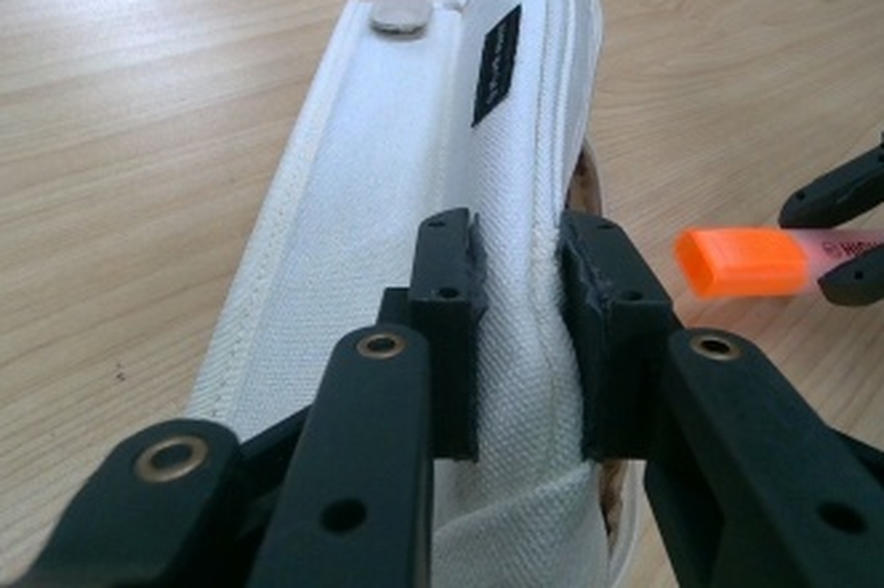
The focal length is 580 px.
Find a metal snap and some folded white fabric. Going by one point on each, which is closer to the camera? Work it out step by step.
Metal snap: pixel (400, 11), depth ≈ 25.8 cm
Folded white fabric: pixel (382, 256), depth ≈ 19.0 cm
Compare the depths: 19.0 < 25.8
Closer: folded white fabric
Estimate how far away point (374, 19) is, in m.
0.26
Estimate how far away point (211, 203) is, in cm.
20.1
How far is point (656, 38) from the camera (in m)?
0.34
